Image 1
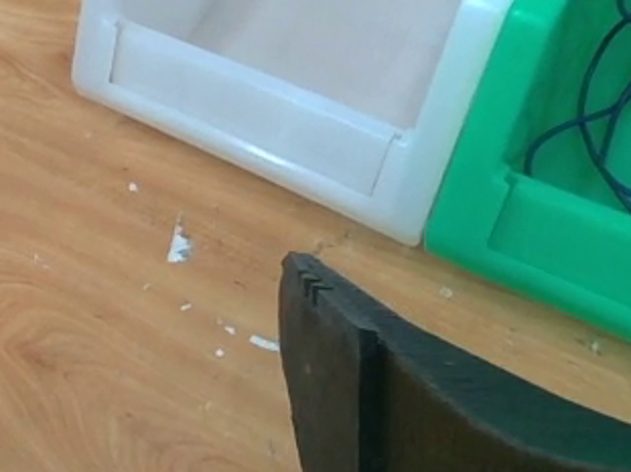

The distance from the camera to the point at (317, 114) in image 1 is 245 mm.
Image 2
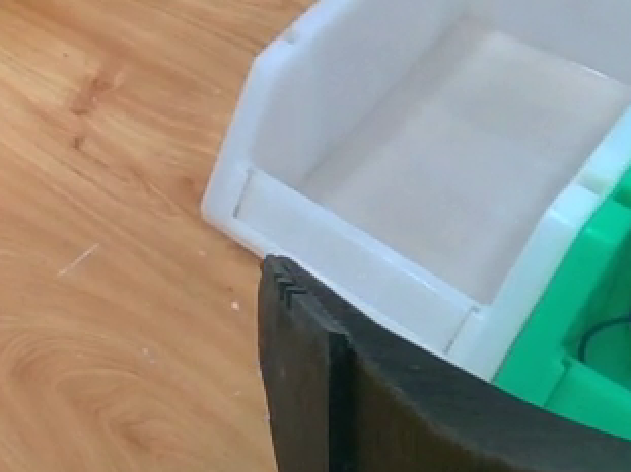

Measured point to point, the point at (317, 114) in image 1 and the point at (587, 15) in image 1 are 72 mm apart.
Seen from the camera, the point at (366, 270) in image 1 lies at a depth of 273 mm.
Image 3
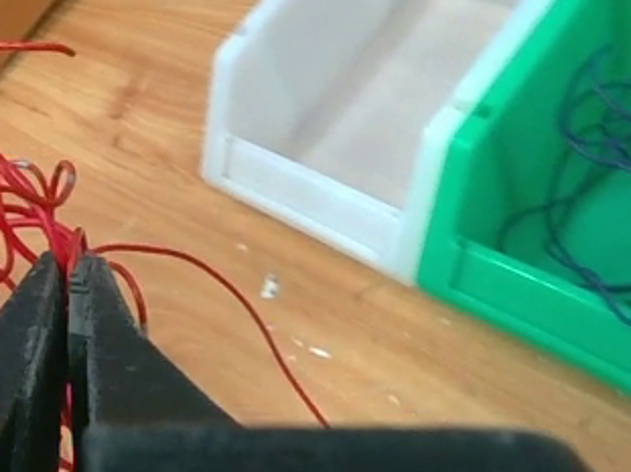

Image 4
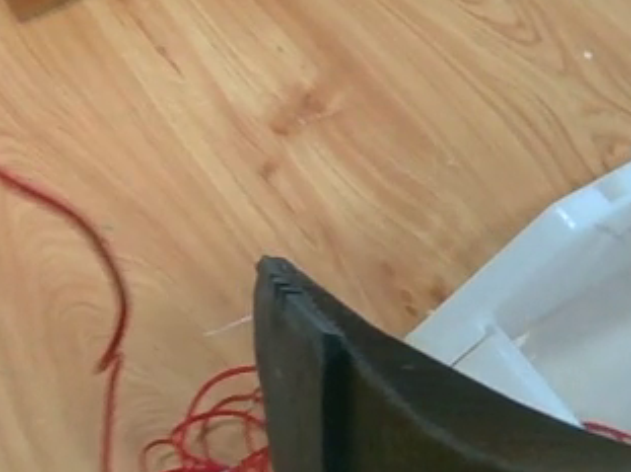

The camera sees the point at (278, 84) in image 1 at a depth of 249 mm.
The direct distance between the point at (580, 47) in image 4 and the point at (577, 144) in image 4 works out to 48 mm.
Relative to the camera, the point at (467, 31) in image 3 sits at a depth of 474 mm.
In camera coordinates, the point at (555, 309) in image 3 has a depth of 341 mm.
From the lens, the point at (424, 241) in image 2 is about 363 mm away.
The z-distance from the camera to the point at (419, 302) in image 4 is 328 mm.
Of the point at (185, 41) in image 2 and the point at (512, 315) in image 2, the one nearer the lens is the point at (512, 315) in image 2.
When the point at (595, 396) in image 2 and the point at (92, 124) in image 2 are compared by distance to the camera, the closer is the point at (595, 396) in image 2.
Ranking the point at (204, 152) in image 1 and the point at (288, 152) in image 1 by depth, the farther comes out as the point at (204, 152) in image 1.
